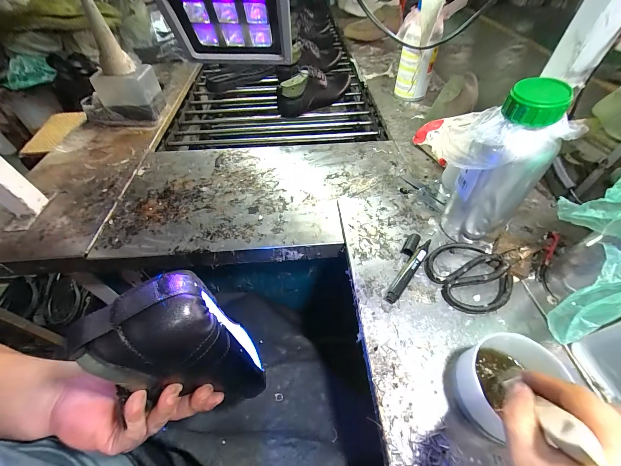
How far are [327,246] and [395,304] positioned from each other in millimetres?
141

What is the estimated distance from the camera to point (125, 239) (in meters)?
0.460

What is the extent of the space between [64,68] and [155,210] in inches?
83.56

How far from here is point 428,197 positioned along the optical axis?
0.494 metres

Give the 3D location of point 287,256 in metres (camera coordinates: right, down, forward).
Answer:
(-0.039, 0.041, 0.457)

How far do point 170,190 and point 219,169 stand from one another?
108 millimetres

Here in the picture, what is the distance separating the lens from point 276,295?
641 mm

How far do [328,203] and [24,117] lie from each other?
260.2cm

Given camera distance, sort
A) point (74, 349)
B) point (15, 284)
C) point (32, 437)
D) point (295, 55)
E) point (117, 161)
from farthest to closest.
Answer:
1. point (15, 284)
2. point (295, 55)
3. point (117, 161)
4. point (32, 437)
5. point (74, 349)

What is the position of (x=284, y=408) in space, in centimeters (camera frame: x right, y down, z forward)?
(-4.1, 28.0, 42.4)

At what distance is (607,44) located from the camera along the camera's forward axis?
0.334 meters

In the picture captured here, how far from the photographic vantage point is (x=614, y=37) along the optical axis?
330 millimetres

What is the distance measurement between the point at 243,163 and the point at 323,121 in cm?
38.2

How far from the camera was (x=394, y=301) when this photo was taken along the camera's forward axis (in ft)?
1.172

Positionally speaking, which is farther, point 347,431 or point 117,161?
point 117,161

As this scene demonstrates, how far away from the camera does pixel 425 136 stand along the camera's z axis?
0.576m

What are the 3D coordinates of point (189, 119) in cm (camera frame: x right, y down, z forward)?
(-38.7, -36.3, 85.2)

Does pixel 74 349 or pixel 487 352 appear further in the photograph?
pixel 487 352

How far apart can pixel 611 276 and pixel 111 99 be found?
3.242ft

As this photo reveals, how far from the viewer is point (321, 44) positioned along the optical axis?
1.285 metres

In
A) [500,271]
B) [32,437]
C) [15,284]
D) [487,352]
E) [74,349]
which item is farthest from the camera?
[15,284]

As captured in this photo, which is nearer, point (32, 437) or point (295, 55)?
point (32, 437)

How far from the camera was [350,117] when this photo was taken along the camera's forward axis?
0.873m
